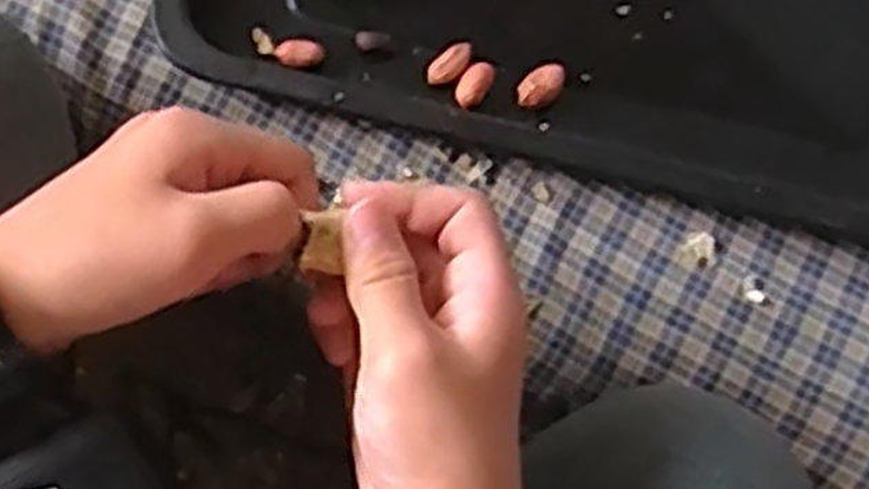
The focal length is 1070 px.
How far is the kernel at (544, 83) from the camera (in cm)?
39.0
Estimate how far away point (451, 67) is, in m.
0.385
